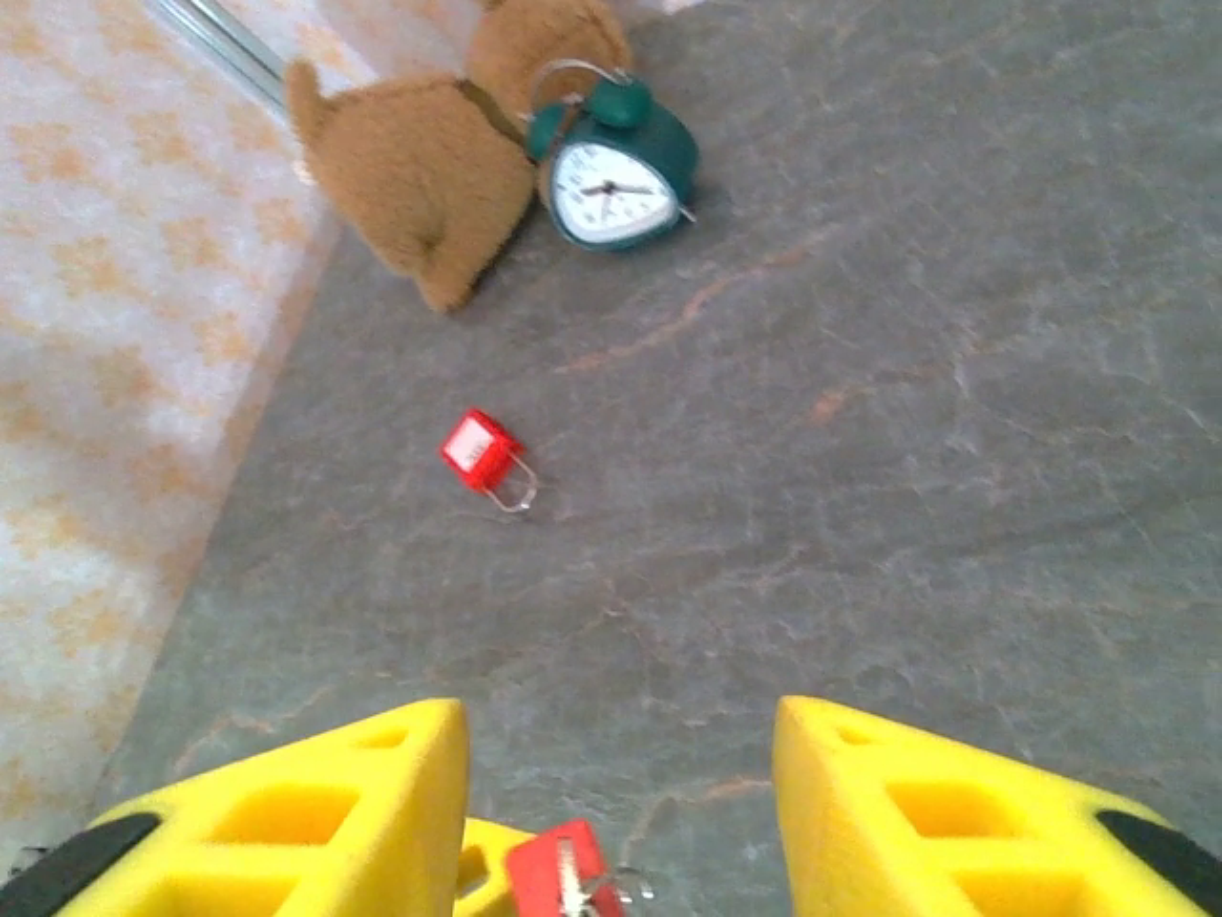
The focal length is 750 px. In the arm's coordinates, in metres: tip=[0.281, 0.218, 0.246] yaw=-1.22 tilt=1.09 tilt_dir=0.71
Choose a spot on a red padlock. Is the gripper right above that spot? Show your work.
Red padlock: pixel (482, 449)
Going straight down, the gripper lands at: (993, 827)
Error right in the image ≈ -0.237 m
Error up in the image ≈ 0.218 m
Image right, in the arm's axes = (cos(yaw), sin(yaw)) = (cos(-1.22), sin(-1.22)) = (0.344, -0.939)
Image up, in the arm's axes = (-sin(yaw), cos(yaw)) = (0.939, 0.344)
Move = error right * image right + error up * image up = -0.237 * (0.344, -0.939) + 0.218 * (0.939, 0.344) = (0.123, 0.298) m
Goal = tip + move = (0.281, 0.218) + (0.123, 0.298) = (0.404, 0.516) m
Length of the move = sqrt(0.123^2 + 0.298^2) = 0.322 m
Lined up (within 0.02 m)? 0.322 >= 0.02, so no
